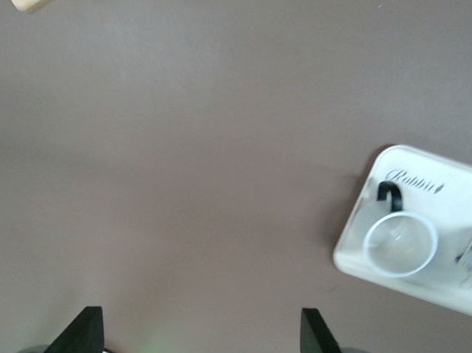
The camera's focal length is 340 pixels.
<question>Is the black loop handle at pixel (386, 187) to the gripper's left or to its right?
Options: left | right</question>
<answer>right</answer>
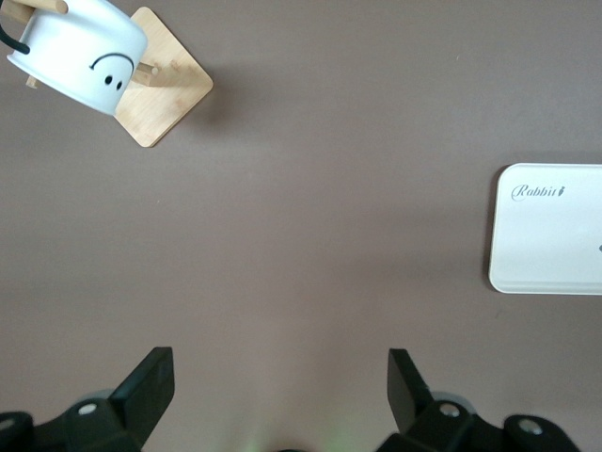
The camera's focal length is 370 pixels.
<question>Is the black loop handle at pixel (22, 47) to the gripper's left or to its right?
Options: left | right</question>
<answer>left</answer>
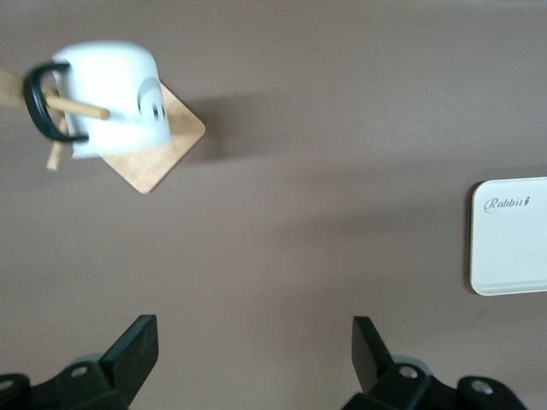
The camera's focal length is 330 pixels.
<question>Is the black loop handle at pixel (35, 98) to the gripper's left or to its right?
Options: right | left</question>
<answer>left</answer>
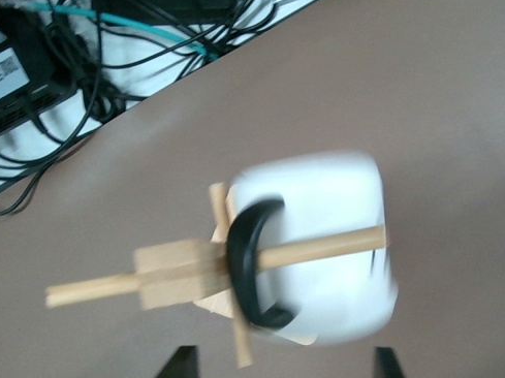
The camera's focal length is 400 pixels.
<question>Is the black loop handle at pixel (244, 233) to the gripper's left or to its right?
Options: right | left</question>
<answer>left</answer>
